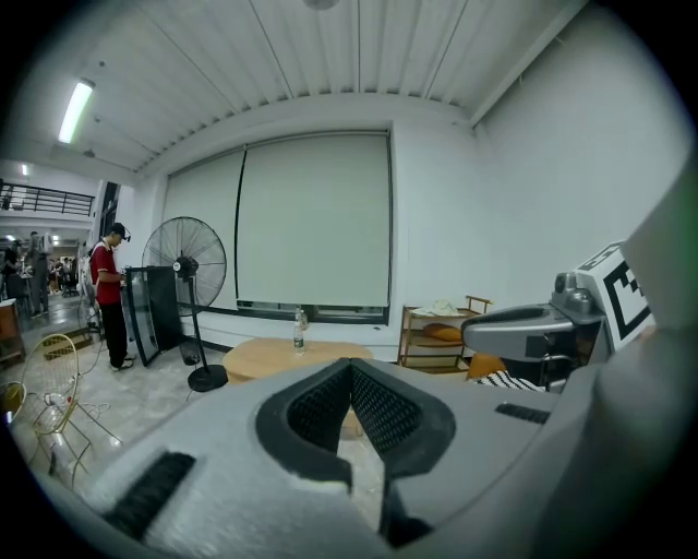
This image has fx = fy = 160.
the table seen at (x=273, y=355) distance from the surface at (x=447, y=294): 1.58 metres
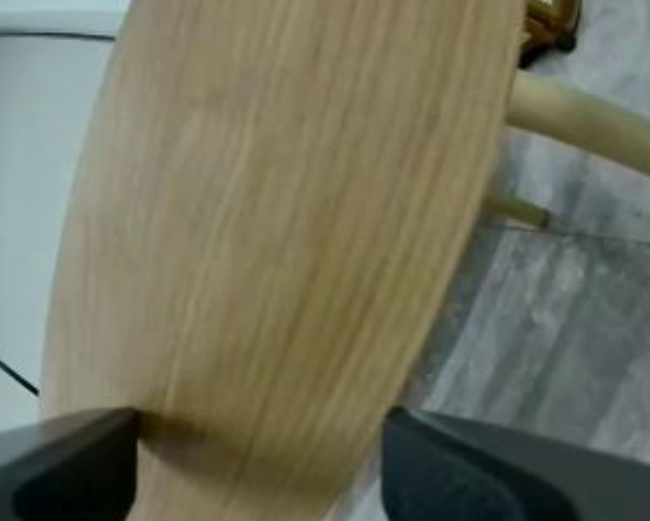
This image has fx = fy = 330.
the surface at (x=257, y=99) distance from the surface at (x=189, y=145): 0.02 metres
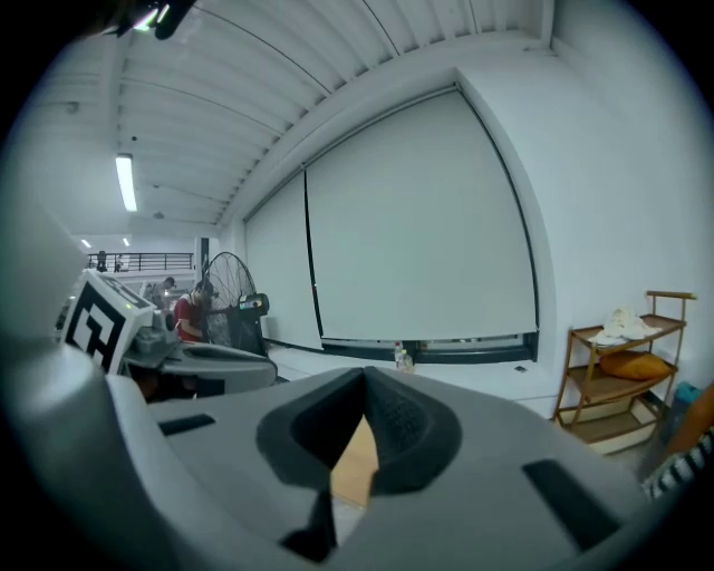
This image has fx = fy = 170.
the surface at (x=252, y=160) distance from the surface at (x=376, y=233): 2.15 metres
